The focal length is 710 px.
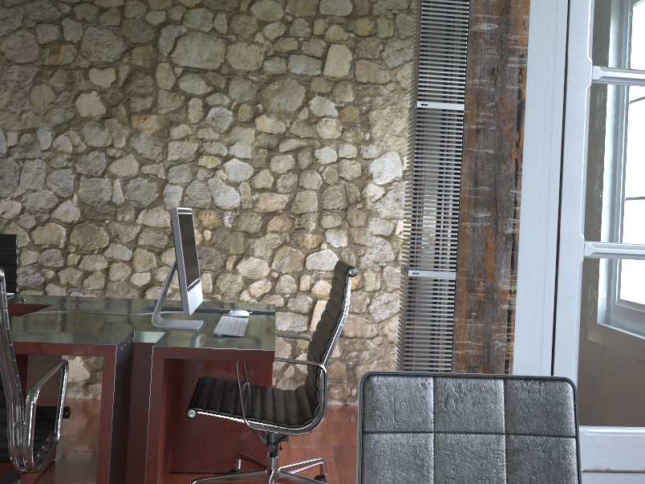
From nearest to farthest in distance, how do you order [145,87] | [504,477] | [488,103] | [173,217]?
[504,477], [488,103], [173,217], [145,87]

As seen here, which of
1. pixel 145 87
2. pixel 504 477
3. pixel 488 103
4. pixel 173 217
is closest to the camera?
pixel 504 477

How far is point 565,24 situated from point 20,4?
3.85 meters

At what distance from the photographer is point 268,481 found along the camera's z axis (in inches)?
112

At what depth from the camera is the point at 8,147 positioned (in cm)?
450

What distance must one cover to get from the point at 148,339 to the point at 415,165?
1546mm

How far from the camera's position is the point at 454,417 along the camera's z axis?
1369 mm

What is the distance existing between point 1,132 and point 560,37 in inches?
150

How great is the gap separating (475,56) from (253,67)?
3.10 metres

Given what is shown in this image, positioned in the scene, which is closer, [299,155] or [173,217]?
[173,217]

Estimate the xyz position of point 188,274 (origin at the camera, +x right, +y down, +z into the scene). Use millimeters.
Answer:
(-527, 128, 2829)

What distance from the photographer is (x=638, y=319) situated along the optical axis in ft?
5.69

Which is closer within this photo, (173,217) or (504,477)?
(504,477)

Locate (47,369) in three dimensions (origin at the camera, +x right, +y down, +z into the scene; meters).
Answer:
(-1.22, 0.57, 3.25)

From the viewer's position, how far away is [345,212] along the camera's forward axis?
4.64 meters

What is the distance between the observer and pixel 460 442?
1.36 metres

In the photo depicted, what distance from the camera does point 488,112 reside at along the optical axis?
1.67 meters

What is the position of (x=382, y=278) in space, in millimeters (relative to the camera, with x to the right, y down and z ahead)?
(393, 236, 4669)

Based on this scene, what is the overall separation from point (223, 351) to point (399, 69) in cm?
273

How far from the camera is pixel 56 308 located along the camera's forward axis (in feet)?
10.8

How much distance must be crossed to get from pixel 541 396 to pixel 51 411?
1847 millimetres

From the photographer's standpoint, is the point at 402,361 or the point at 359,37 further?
the point at 359,37

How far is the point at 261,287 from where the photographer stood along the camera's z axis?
4.62 meters
